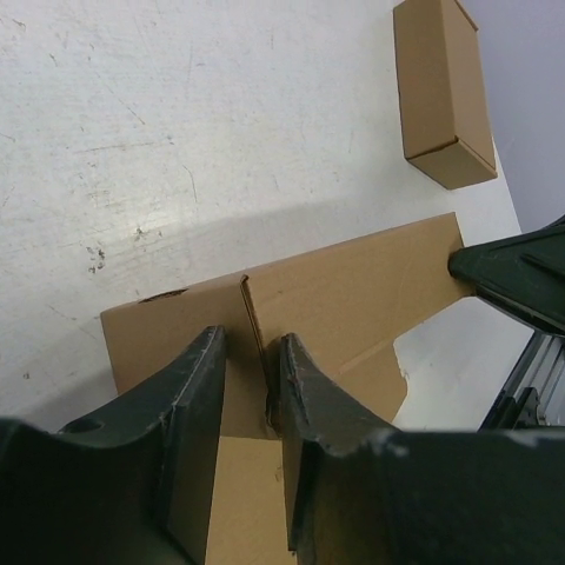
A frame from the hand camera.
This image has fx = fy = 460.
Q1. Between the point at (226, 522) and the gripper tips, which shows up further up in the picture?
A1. the gripper tips

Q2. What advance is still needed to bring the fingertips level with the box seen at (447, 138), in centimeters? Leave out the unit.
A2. 28.1

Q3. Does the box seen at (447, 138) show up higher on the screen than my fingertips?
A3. yes

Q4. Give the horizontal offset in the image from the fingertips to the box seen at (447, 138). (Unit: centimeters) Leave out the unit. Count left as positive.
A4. -16.1

